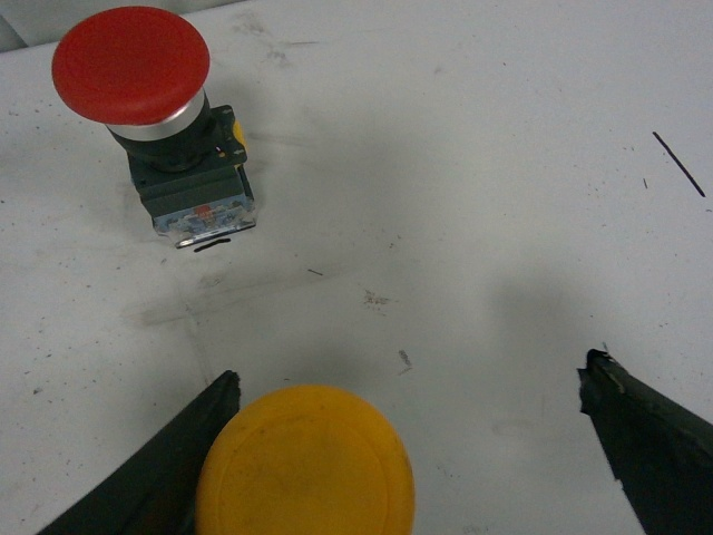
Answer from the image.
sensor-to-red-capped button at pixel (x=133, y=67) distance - 11 cm.
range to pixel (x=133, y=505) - 6 cm.
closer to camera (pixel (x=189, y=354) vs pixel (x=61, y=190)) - Pixel (x=189, y=354).
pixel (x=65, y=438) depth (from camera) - 14 cm.
